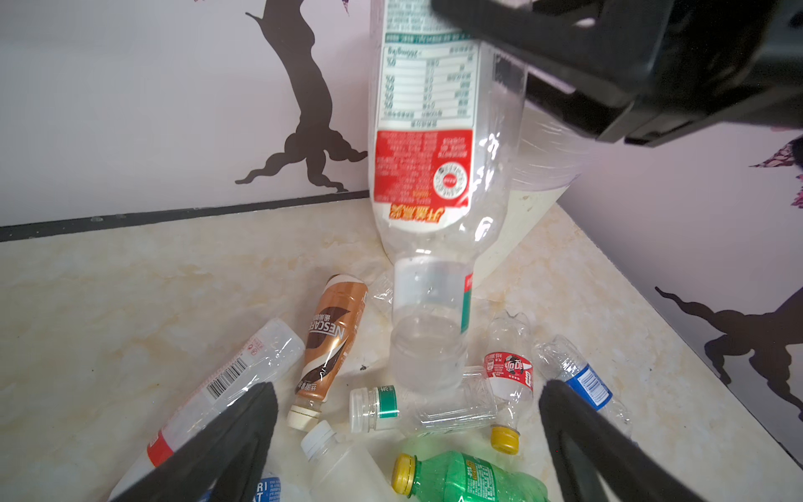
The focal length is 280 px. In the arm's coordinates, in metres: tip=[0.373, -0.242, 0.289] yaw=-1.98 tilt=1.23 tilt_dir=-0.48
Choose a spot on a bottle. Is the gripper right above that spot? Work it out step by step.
Bottle: at (456, 476)
Spot straight below the gripper: (353, 476)
Error right in the picture: about 0.098 m
Error up in the picture: about 0.001 m
Picture right, in the arm's axes = (cos(yaw), sin(yaw)) = (cos(-1.98), sin(-1.98)) = (-0.398, -0.917)
Picture up, in the arm's axes = (-sin(yaw), cos(yaw)) = (0.917, -0.398)
Move = error right * picture right + error up * picture up = 0.098 * (-0.398, -0.917) + 0.001 * (0.917, -0.398) = (-0.038, -0.090) m
Target = tip + move = (0.373, -0.242) + (-0.038, -0.090) = (0.335, -0.332) m
Length of the move = sqrt((-0.038)^2 + (-0.090)^2) = 0.098 m
Lined up (within 0.02 m)? 0.098 >= 0.02, so no
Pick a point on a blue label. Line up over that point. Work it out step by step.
Blue label: at (586, 384)
Spot straight below the gripper: (353, 476)
Error right in the picture: about 0.286 m
Error up in the picture: about 0.090 m
Picture right, in the arm's axes = (cos(yaw), sin(yaw)) = (cos(-1.98), sin(-1.98)) = (-0.398, -0.917)
Picture up, in the arm's axes = (-sin(yaw), cos(yaw)) = (0.917, -0.398)
Move = error right * picture right + error up * picture up = 0.286 * (-0.398, -0.917) + 0.090 * (0.917, -0.398) = (-0.031, -0.298) m
Target = tip + move = (0.373, -0.242) + (-0.031, -0.298) = (0.342, -0.540) m
Length of the move = sqrt((-0.031)^2 + (-0.298)^2) = 0.300 m
Lined up before the move (within 0.02 m)? 0.300 >= 0.02, so no
